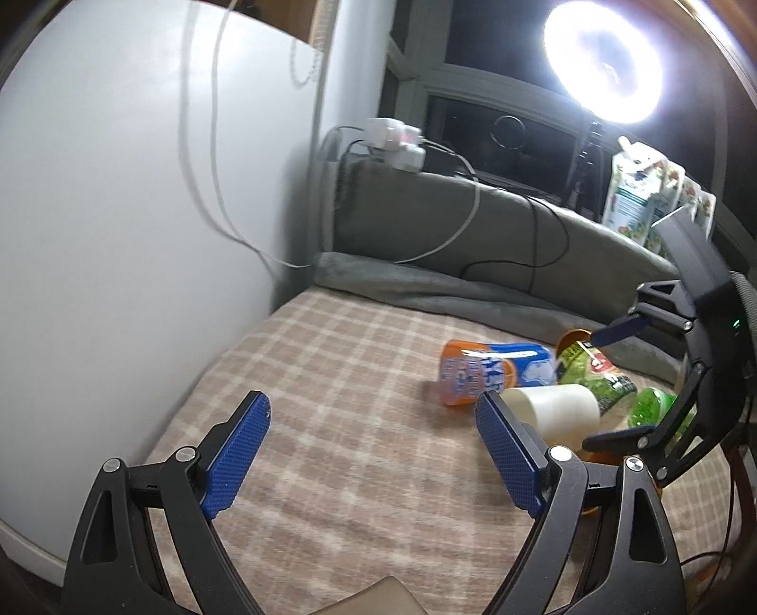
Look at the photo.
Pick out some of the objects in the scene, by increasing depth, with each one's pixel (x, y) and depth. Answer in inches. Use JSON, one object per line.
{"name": "white refill pouch", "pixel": [566, 414], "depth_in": 7.7}
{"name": "orange and blue bottle", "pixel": [468, 370], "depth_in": 9.7}
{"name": "green snack canister", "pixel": [580, 362], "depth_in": 10.1}
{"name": "white power adapter", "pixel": [399, 142], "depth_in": 14.4}
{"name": "gray blanket", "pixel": [515, 312], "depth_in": 15.7}

